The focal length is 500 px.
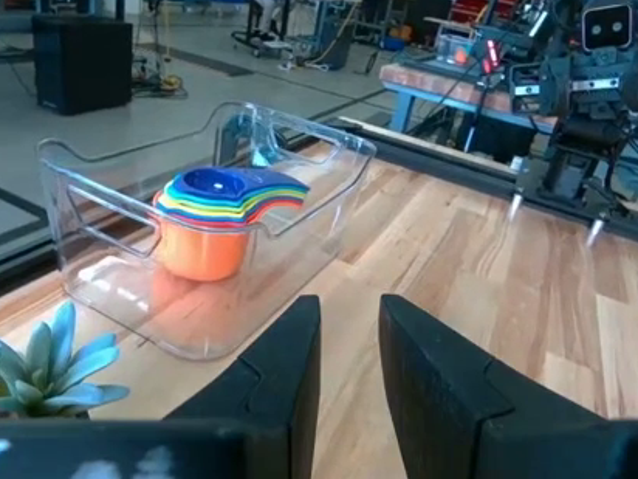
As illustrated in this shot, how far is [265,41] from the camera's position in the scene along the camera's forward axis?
4821 mm

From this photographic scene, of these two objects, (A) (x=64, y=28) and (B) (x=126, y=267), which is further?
(A) (x=64, y=28)

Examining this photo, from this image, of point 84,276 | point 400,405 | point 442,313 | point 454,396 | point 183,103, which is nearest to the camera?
point 454,396

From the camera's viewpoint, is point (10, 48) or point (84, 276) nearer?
point (84, 276)

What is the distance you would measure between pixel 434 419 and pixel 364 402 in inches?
10.53

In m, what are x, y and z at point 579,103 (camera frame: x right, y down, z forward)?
(0.280, -0.147, 0.539)

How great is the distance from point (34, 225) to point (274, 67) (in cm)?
316.0

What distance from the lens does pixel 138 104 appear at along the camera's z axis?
361.8cm

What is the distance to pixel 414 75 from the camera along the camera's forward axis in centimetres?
171.3

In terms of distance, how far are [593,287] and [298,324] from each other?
53.5cm

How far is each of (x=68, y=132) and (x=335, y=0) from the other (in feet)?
8.893

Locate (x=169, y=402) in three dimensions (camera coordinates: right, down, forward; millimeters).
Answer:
(-89, 97, 298)

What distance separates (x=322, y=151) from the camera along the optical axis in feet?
2.488

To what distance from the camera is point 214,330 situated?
1.185 feet

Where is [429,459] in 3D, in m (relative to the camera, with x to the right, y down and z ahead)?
(0.017, 0.033, 0.076)

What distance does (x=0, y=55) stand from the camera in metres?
3.754

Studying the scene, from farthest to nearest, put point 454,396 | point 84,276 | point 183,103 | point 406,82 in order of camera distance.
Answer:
point 183,103 > point 406,82 > point 84,276 > point 454,396

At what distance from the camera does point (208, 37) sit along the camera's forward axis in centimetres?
497.0

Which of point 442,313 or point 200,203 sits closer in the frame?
point 200,203

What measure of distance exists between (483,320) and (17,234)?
205.0 cm

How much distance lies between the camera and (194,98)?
390.7 centimetres

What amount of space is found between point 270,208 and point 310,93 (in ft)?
13.711

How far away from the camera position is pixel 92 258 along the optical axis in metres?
0.366
